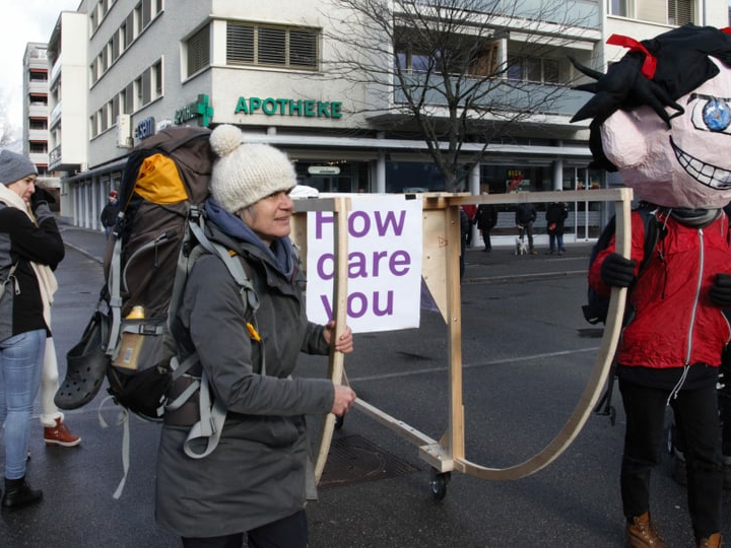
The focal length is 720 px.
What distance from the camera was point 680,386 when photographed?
10.3 ft

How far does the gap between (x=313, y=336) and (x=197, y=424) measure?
0.69 m

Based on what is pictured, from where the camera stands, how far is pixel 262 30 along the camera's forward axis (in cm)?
2155

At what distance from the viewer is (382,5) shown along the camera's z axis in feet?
53.8

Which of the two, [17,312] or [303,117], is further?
[303,117]

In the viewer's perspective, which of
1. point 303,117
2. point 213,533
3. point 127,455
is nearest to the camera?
point 213,533

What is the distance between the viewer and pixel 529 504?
397 centimetres

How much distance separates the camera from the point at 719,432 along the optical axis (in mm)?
3192

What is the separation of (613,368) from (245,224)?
1892mm

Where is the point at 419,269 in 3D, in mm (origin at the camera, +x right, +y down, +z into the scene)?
(280, -24, 3778)

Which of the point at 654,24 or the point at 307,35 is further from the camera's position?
the point at 654,24

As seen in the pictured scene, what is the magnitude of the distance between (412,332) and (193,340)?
293 inches

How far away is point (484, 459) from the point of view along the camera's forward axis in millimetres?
4639

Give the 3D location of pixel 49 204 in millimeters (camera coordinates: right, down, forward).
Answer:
(-2032, -447, 4560)

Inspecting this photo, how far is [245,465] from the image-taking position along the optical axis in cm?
212

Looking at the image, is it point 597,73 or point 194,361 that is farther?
point 597,73

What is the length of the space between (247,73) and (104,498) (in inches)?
739

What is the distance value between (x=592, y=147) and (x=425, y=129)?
13.1 m

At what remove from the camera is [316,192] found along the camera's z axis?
4432mm

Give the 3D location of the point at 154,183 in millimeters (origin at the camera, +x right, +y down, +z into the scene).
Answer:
(-724, -312, 2454)

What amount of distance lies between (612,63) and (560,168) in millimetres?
24872

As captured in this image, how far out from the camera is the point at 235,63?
69.8 ft

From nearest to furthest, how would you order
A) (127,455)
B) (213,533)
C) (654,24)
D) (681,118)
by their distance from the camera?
(213,533)
(127,455)
(681,118)
(654,24)
